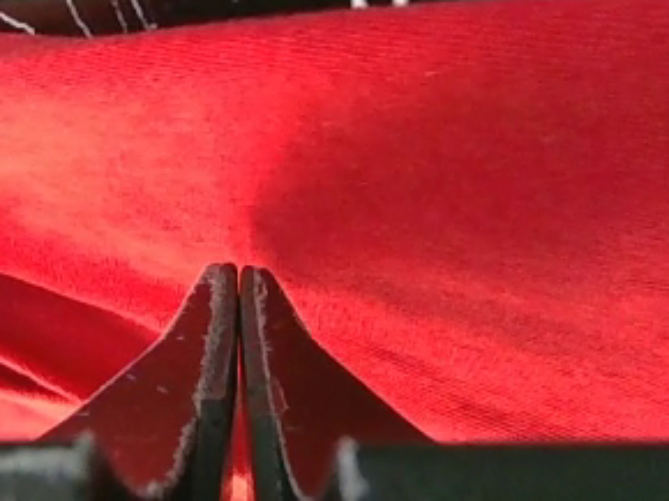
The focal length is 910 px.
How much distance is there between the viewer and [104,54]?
5.37 inches

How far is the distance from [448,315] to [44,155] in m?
0.08

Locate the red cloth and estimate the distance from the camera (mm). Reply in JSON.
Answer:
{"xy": [607, 178], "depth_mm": 101}

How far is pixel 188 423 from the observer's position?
0.08 metres

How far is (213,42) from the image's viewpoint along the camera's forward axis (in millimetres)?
122

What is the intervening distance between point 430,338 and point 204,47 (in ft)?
0.18

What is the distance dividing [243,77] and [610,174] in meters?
0.05

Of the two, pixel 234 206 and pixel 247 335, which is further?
pixel 234 206

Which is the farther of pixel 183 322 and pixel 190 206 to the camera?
pixel 190 206

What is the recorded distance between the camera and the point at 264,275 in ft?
0.44

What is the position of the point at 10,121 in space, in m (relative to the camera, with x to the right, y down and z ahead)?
(-0.061, -0.024, 0.164)

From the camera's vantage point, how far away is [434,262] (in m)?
0.13

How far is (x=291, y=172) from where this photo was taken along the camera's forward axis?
12.9 cm

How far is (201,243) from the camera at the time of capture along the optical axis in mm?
156

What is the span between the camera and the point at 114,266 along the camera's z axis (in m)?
0.18

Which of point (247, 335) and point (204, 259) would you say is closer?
point (247, 335)

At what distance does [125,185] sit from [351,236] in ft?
0.15

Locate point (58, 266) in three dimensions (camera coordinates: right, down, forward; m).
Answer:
(-0.061, 0.004, 0.198)
